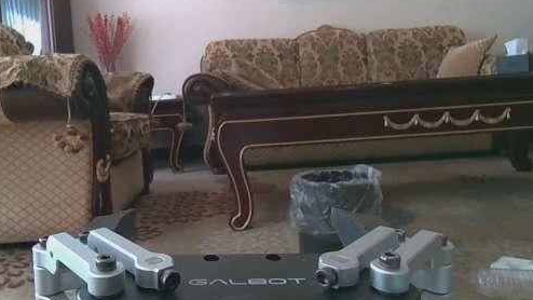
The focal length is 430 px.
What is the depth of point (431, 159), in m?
2.667
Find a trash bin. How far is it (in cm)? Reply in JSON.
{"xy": [350, 189], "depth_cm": 101.8}
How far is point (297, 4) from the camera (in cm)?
353.0
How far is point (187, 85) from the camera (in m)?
2.673
